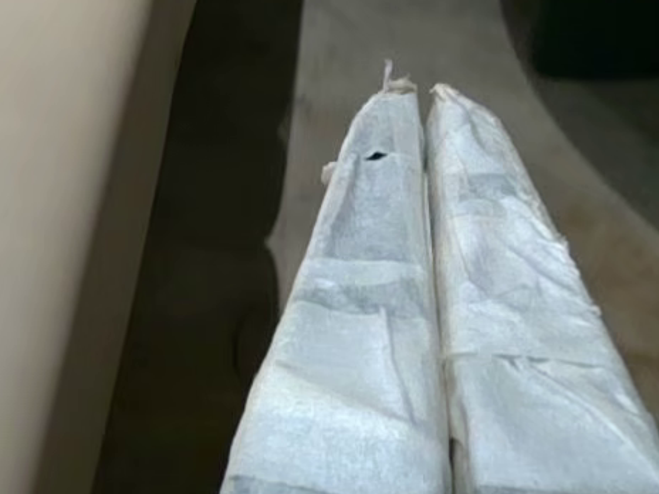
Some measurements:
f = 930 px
nearest pick (the spot at (95, 293), the spot at (618, 134)) = spot at (95, 293)
the spot at (29, 232) distance to camera (millimeters) = 377
the spot at (47, 220) vs the spot at (6, 460) closest = spot at (6, 460)
direct distance the spot at (216, 361)–the spot at (6, 460) (millimeters) = 528
far object the spot at (20, 259) vs the spot at (216, 361) = spot at (216, 361)
3D distance between the spot at (47, 220) and the spot at (95, 293) (millimeters) = 44
spatial distance the spot at (618, 134) to the spot at (29, 232) (millimeters) = 885
